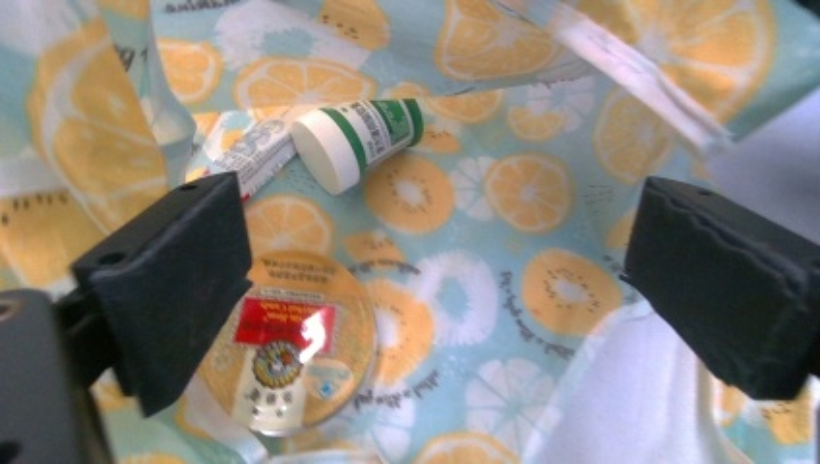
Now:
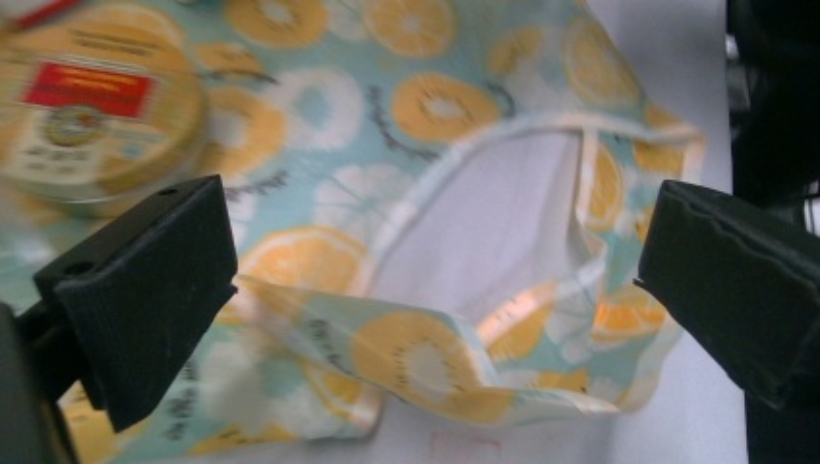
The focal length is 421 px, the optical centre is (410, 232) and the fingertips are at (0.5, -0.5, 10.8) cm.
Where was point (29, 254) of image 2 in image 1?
out of view
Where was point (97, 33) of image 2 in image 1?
[283, 262]
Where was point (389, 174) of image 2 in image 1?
[529, 372]
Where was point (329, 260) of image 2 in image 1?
out of view
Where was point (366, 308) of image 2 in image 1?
out of view
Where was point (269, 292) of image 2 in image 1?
out of view
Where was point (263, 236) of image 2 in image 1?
[425, 444]
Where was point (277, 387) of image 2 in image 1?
out of view
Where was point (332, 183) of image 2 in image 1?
[478, 382]
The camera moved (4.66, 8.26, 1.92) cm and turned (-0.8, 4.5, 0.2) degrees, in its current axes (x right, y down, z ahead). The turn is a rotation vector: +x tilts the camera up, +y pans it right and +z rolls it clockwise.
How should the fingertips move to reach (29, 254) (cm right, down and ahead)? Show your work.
Same point in image 1: out of view, so can't triangulate
Depth: about 11.6 cm
Right of the camera = (x - centre x) * depth / focal length = (29 - 410) * 11.6 / 421 = -10.5 cm
Down from the camera = (y - centre y) * depth / focal length = (254 - 232) * 11.6 / 421 = 0.6 cm
Offset = (right, down, depth) - fingertips = (-10.5, 0.6, 11.6) - (0.5, -0.5, 10.8) = (-11.0, 1.1, 0.8) cm
Would the fingertips close on that exact spot? no
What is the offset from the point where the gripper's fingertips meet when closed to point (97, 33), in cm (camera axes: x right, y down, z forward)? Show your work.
Same point in image 1: (283, 262)
Lens distortion: small
Corrected for the turn = (283, 262) rotated by (0.8, -4.5, -0.2) degrees = (246, 257)
Disparity in y = 257 - 33 = 224 px
Pixels from centre = 257 - 232 = 25 px
Depth = (focal length * move down - pixels from centre * move ahead) / disparity = (421 * 8.26 - 25 * 1.92) / 224 = (3477.46 - 48) / 224 = 3429.46 / 224 = 15.3 cm
Right of the camera = (x - centre x) * depth / focal length = (97 - 410) * 15.3 / 421 = -11.4 cm
Down from the camera = (y - centre y) * depth / focal length = (33 - 232) * 15.3 / 421 = -7.2 cm
Offset = (right, down, depth) - fingertips = (-11.4, -7.2, 15.3) - (0.5, -0.5, 10.8) = (-11.9, -6.7, 4.5) cm
Would the fingertips close on that exact spot? no
